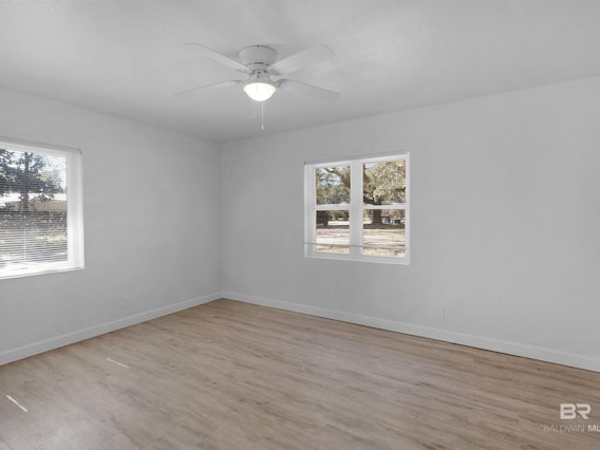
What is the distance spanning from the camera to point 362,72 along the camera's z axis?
2.74 metres

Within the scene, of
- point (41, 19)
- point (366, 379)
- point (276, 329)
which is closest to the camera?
point (41, 19)

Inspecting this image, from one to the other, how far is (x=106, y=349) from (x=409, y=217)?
3.51 m

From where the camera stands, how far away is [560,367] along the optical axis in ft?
9.71

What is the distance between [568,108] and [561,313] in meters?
1.82

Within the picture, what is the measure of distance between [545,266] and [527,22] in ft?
6.86

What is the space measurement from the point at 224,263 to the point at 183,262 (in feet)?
2.43

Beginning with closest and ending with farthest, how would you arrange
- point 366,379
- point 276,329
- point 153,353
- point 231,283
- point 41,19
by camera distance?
1. point 41,19
2. point 366,379
3. point 153,353
4. point 276,329
5. point 231,283

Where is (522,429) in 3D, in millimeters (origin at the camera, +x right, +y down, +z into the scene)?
(1385, 1275, 2092)

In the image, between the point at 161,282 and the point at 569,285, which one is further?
the point at 161,282

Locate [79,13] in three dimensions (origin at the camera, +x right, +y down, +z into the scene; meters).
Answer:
(-1.29, -1.24, 1.90)

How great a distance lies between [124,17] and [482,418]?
11.1 ft

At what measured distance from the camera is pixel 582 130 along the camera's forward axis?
2.93 metres

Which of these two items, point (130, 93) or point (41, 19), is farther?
point (130, 93)

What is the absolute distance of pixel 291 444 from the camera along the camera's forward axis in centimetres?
194

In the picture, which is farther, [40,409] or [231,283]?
[231,283]

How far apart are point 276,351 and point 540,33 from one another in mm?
3271

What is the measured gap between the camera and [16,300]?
120 inches

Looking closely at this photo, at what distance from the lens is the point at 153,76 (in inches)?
109

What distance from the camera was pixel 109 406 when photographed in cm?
230

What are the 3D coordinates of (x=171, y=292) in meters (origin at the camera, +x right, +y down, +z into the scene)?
(-1.80, 0.94, 4.57)

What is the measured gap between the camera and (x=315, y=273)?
444 centimetres

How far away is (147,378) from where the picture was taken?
2.70 metres
